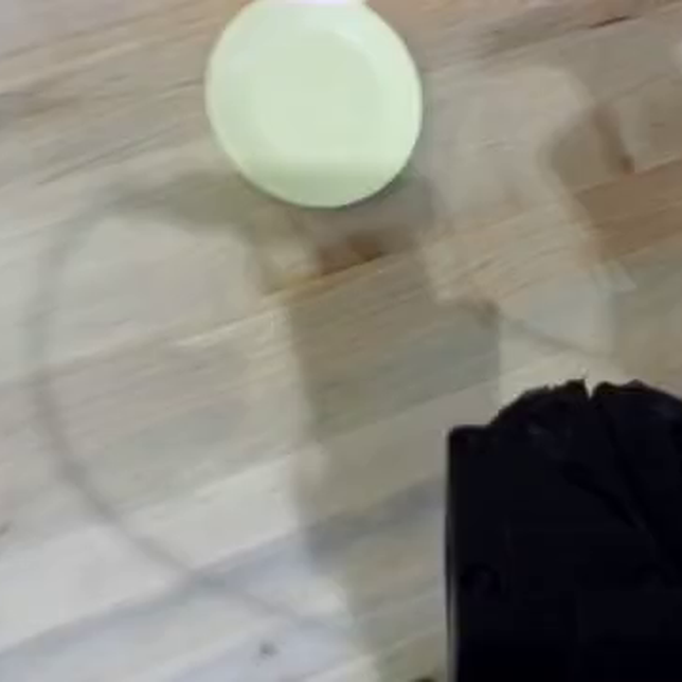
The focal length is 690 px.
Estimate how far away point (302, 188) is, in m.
0.380
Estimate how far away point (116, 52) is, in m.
0.356
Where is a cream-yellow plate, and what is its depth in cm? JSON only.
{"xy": [313, 84], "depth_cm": 37.6}
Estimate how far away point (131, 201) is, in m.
0.367
